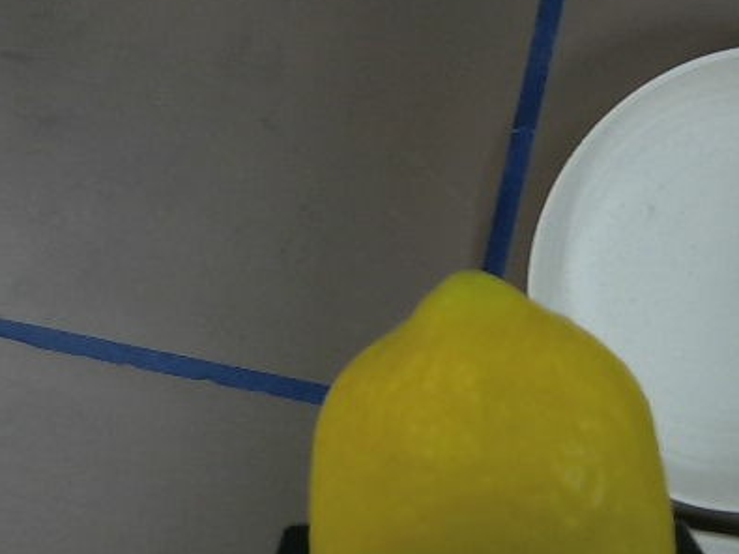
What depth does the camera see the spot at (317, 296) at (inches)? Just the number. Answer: 15.4
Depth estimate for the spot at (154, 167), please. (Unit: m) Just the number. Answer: 0.383
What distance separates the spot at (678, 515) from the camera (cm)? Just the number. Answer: 40.3
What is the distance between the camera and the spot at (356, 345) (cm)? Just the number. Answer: 39.4
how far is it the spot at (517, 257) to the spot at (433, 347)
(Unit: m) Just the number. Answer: 0.240
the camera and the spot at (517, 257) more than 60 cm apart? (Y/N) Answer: N.
